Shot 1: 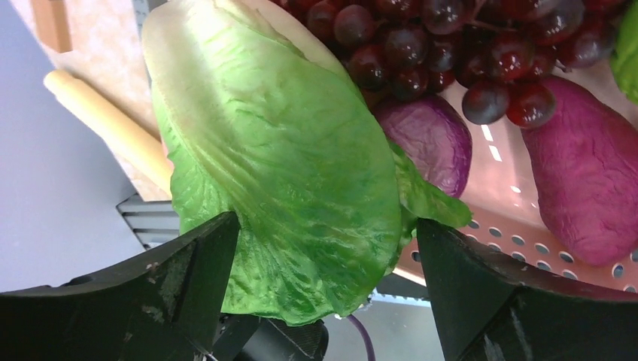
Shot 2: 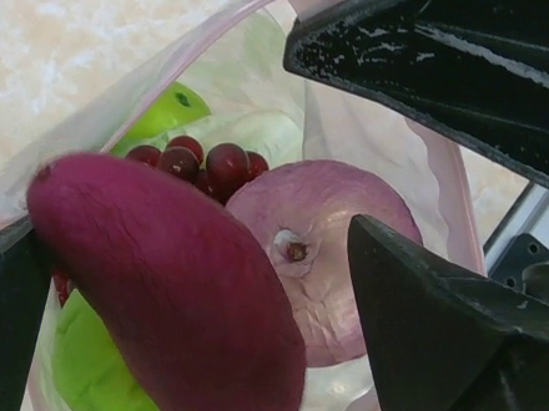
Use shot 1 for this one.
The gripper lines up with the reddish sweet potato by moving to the right.
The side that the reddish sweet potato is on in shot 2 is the left.
